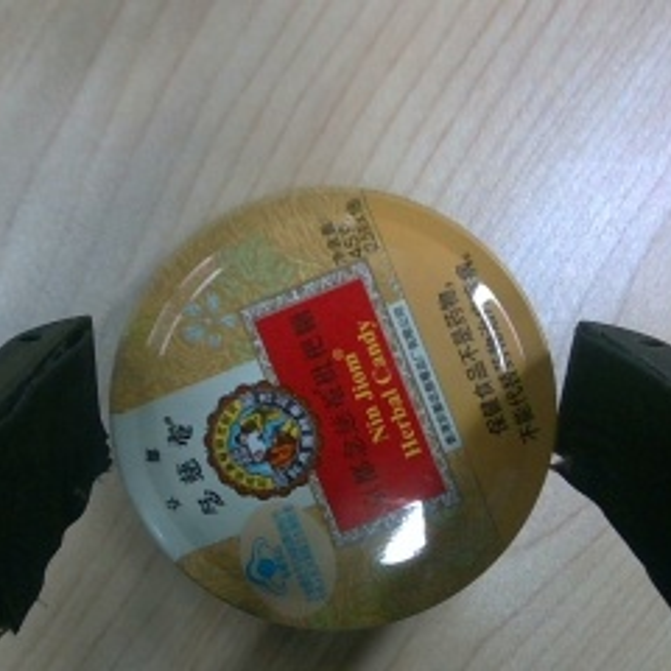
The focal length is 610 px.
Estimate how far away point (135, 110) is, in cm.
11.6
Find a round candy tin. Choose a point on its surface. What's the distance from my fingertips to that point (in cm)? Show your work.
Where the fingertips would meet: at (325, 376), depth: about 11.4 cm
Round candy tin: at (331, 406), depth: about 8.2 cm
Ahead = object depth - fingertip depth = 8.2 - 11.4 = -3.2 cm
Right of the fingertips: about -0.2 cm
Down from the fingertips: about 0.2 cm
Straight-line distance = sqrt(ahead^2 + right^2 + down^2) = sqrt((-3.2)^2 + (-0.2)^2 + 0.2^2) = 3.2 cm
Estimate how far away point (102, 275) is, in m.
0.118
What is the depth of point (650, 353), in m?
0.080
